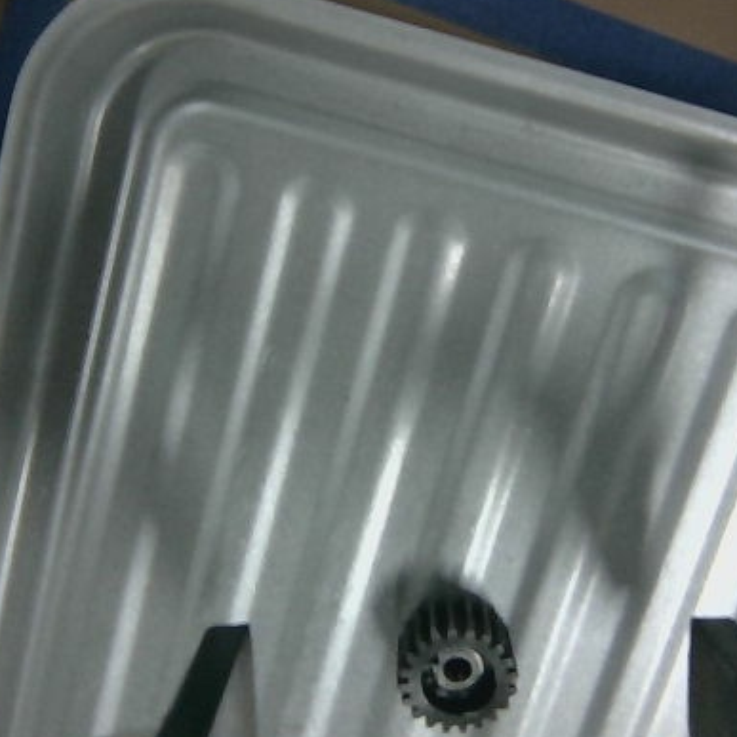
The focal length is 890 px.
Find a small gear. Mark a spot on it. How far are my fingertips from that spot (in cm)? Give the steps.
Where the fingertips would meet: at (467, 656), depth ≈ 16.0 cm
Small gear: at (456, 646), depth ≈ 15.5 cm
Forward = object depth − fingertip depth = 15.5 − 16.0 = -0.5 cm
Right of the fingertips ≈ -0.2 cm
Down from the fingertips ≈ -0.3 cm
Distance = √(forward² + right² + down²) = √((-0.5)² + (-0.2)² + (-0.3)²) = 0.6 cm
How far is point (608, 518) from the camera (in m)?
0.162
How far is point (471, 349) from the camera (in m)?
0.157
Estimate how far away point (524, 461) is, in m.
0.161
